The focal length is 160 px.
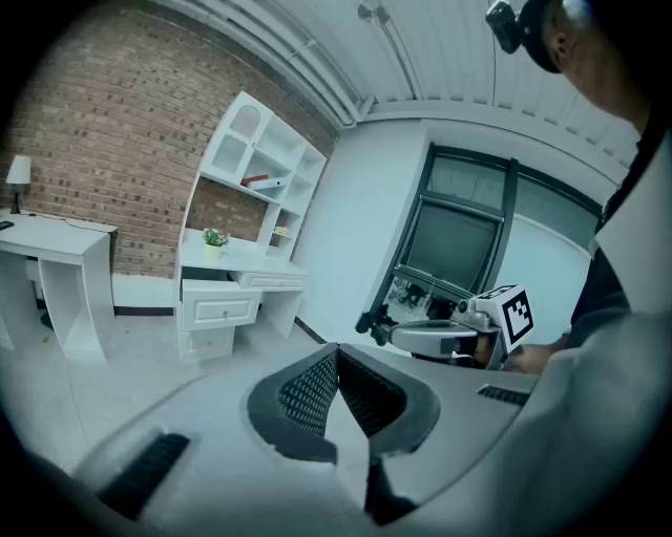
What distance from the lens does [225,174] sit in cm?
87.4

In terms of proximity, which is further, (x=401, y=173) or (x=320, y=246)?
(x=320, y=246)

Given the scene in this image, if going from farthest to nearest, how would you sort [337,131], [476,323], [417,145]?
[337,131] → [417,145] → [476,323]

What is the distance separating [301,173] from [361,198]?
695 mm

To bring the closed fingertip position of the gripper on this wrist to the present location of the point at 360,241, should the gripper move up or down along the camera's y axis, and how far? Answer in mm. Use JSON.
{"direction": "up", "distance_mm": 285}

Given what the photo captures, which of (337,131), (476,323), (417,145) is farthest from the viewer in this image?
(337,131)

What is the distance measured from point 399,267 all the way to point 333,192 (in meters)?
1.110

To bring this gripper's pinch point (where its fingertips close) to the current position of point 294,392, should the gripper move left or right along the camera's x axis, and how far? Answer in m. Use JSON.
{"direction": "left", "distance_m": 0.026}

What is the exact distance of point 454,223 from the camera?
136.0 cm

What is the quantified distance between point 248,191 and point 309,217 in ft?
2.741

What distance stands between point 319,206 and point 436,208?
128.7 cm

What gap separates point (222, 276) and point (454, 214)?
7.160 feet

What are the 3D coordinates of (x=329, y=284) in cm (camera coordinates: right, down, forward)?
(-7.1, 19.7, 163.9)

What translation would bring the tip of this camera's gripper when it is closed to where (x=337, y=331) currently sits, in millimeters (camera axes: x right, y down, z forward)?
(8, 626, 1446)

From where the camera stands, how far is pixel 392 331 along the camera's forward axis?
186mm

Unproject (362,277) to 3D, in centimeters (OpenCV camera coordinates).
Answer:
(24.9, 10.8, 146.2)

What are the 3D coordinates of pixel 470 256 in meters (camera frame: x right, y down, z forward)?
(1.322, -0.092, 1.283)

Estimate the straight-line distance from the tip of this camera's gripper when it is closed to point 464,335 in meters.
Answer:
0.146

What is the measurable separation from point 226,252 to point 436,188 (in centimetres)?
213.2

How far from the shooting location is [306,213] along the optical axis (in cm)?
188.1

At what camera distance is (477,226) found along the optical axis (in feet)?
4.072

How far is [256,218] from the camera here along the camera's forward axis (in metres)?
1.489

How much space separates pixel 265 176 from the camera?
3.784 feet

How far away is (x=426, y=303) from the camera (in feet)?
4.947

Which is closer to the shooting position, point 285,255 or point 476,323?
point 476,323

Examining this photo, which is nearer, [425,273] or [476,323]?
[476,323]

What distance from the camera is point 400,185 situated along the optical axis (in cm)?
134.0
